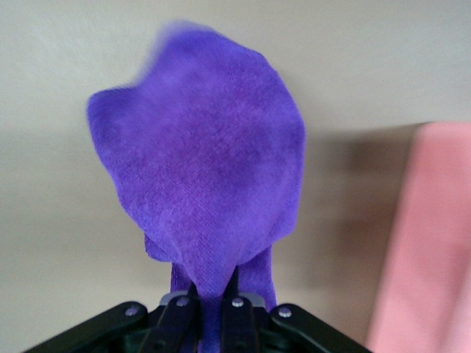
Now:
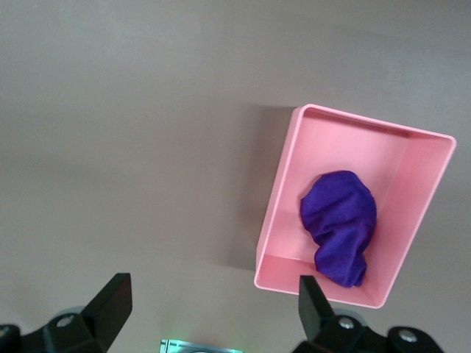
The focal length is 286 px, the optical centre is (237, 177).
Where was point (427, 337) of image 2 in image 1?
on the gripper
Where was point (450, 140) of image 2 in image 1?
out of view
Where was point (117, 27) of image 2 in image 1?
[34, 15]
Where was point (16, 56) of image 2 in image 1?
out of view
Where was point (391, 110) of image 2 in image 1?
out of view
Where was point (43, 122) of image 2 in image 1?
out of view
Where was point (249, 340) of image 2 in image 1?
out of view
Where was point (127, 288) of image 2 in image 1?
on the gripper
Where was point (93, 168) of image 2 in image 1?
[45, 293]
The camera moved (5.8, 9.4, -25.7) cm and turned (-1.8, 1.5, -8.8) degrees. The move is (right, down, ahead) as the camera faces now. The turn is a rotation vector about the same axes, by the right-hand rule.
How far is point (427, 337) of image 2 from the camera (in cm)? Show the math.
In image 1: it moves with the camera, so can't triangulate
Depth by eye ≈ 9.6 cm
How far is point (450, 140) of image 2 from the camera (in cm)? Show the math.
In image 1: out of view, so can't triangulate
Depth by eye ≈ 42.5 cm
